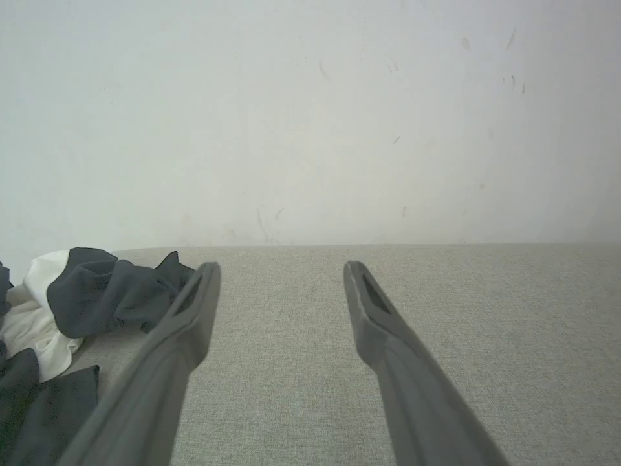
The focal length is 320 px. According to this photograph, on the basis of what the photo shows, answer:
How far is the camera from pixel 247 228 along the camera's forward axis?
0.60m

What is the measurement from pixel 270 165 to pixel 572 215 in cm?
54.3

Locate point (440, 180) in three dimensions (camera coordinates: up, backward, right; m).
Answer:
(0.088, -0.549, 0.220)

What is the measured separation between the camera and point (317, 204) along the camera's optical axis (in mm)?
577

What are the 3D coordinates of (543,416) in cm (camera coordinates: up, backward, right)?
(-12.6, -22.2, 16.0)

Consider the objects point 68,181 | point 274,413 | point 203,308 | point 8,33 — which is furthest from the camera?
point 68,181

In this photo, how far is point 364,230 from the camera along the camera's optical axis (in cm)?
60.0

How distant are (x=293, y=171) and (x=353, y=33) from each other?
22.5cm

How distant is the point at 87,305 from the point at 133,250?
0.21 m

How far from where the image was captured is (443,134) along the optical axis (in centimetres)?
51.0

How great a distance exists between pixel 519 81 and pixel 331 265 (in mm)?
390

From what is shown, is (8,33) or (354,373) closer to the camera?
(354,373)

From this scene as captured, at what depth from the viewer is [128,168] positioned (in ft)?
1.80

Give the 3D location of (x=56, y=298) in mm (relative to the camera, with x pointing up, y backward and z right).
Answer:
(-61, -276, -232)

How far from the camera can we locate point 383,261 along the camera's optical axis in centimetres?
40.9

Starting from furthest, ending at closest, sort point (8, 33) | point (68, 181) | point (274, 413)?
point (68, 181) > point (8, 33) > point (274, 413)

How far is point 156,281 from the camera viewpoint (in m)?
0.30

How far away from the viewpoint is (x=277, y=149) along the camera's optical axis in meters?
0.53

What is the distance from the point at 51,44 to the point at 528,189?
0.81m

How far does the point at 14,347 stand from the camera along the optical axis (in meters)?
0.26

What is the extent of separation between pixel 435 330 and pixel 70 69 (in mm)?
627

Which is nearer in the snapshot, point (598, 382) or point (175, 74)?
point (598, 382)

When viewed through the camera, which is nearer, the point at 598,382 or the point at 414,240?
the point at 598,382
